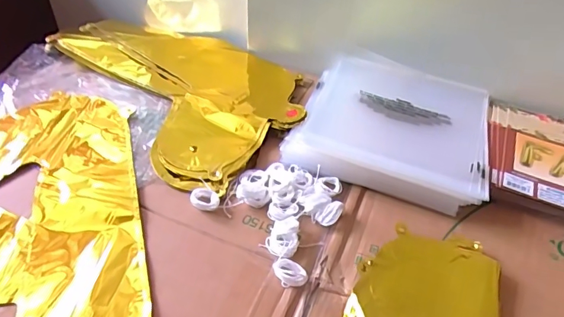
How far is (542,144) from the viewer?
21.80 inches

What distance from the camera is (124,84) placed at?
2.125 feet

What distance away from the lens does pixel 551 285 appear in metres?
0.435

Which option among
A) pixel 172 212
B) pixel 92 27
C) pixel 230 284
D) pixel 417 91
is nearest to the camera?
pixel 230 284

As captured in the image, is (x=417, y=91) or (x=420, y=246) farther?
(x=417, y=91)

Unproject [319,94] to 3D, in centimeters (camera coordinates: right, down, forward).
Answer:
(5.0, -8.7, 61.4)

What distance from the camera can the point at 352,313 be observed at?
398 millimetres

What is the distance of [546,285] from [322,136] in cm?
27.1

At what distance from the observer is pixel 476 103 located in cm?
60.7

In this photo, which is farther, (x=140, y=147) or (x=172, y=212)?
(x=140, y=147)

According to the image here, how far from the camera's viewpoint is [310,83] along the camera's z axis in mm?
667

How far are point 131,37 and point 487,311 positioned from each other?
25.13 inches

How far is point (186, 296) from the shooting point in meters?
0.409

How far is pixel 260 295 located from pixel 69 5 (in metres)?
0.889

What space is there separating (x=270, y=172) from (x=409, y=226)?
0.164 m

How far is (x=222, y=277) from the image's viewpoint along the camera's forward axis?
0.428 meters

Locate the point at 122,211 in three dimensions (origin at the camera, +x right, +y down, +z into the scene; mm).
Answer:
(-166, 55, 474)

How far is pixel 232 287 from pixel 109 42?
0.481 metres

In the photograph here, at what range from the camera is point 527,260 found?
0.456 m

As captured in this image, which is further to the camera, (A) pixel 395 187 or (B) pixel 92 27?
(B) pixel 92 27

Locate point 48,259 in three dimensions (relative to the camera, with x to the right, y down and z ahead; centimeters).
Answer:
(-22.0, 9.5, 42.8)

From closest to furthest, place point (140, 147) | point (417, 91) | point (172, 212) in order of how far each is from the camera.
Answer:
1. point (172, 212)
2. point (140, 147)
3. point (417, 91)

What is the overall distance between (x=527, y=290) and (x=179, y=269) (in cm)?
33.1
